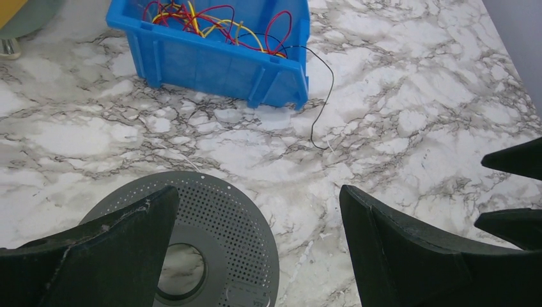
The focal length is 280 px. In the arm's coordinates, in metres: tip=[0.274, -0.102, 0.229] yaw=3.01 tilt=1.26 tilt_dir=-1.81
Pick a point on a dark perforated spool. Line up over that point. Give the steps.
Dark perforated spool: pixel (216, 224)
Going straight down, the gripper lands at: (221, 225)
Gap right in the picture ≈ -0.004 m
Gap up in the picture ≈ 0.001 m
Picture right, in the arm's axes = (cos(yaw), sin(yaw)) = (cos(3.01), sin(3.01)) = (-0.991, 0.131)
Picture up, in the arm's axes = (-sin(yaw), cos(yaw)) = (-0.131, -0.991)
Move = gap right × picture right + gap up × picture up = -0.004 × (-0.991, 0.131) + 0.001 × (-0.131, -0.991) = (0.004, -0.002) m
New position = tip + move = (0.274, -0.102) + (0.004, -0.002) = (0.278, -0.104) m
Distance to move = √(0.004² + (-0.002)²) = 0.004 m
Lined up to begin with (within 0.02 m)? 0.004 < 0.02, so yes
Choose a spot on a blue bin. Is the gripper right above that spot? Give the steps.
Blue bin: pixel (211, 64)
Going straight down, the gripper lands at: (221, 225)
Gap right in the picture ≈ -0.025 m
Gap up in the picture ≈ 0.181 m
Picture right, in the arm's axes = (cos(yaw), sin(yaw)) = (cos(3.01), sin(3.01)) = (-0.991, 0.131)
Picture up, in the arm's axes = (-sin(yaw), cos(yaw)) = (-0.131, -0.991)
Move = gap right × picture right + gap up × picture up = -0.025 × (-0.991, 0.131) + 0.181 × (-0.131, -0.991) = (0.001, -0.183) m
New position = tip + move = (0.274, -0.102) + (0.001, -0.183) = (0.275, -0.285) m
Distance to move = √(0.001² + (-0.183)²) = 0.183 m
Lined up (within 0.02 m)? 0.183 ≥ 0.02, so no
